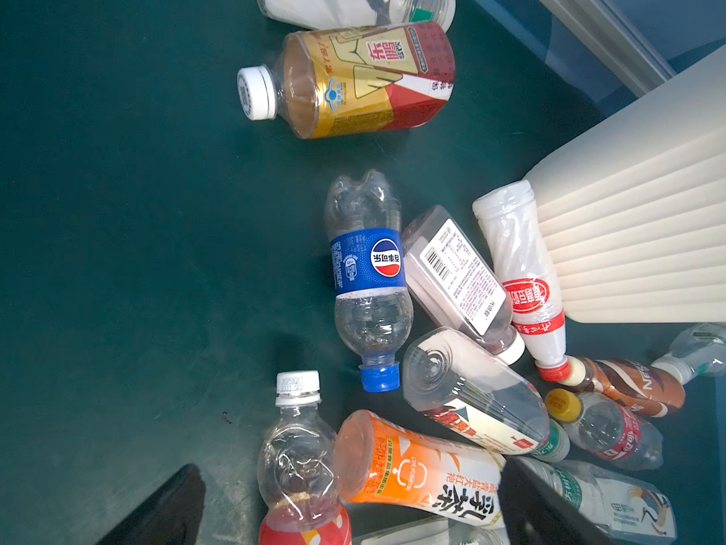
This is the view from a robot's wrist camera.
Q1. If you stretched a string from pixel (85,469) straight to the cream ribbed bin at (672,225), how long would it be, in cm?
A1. ~46.2 cm

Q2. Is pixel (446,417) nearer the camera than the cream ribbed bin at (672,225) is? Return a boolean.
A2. True

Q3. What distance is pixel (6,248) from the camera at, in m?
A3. ~0.171 m

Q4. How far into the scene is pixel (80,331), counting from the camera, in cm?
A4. ~18.0 cm

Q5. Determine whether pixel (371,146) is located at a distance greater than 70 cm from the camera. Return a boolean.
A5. False

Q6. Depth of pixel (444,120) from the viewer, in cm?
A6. ~36.5 cm

